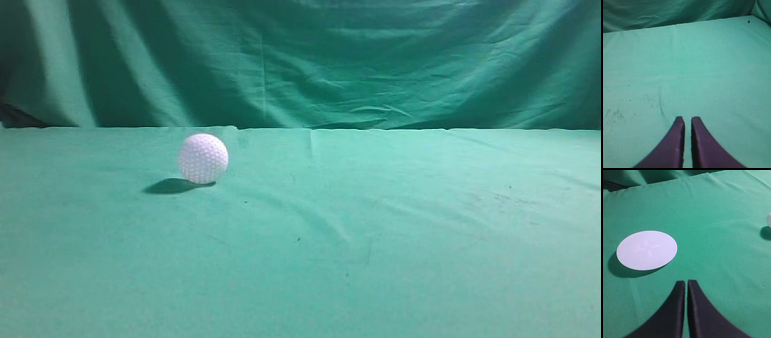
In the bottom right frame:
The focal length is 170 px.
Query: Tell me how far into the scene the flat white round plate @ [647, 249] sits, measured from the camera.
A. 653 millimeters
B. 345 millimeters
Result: B.
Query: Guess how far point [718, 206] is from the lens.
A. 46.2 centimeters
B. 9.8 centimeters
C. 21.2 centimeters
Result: A.
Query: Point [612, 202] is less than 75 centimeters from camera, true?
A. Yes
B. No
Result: A.
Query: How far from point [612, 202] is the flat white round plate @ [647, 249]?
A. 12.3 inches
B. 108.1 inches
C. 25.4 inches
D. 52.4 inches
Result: A.
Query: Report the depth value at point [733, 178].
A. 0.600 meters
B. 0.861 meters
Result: A.
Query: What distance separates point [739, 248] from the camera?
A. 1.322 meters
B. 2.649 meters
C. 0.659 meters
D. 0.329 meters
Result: D.
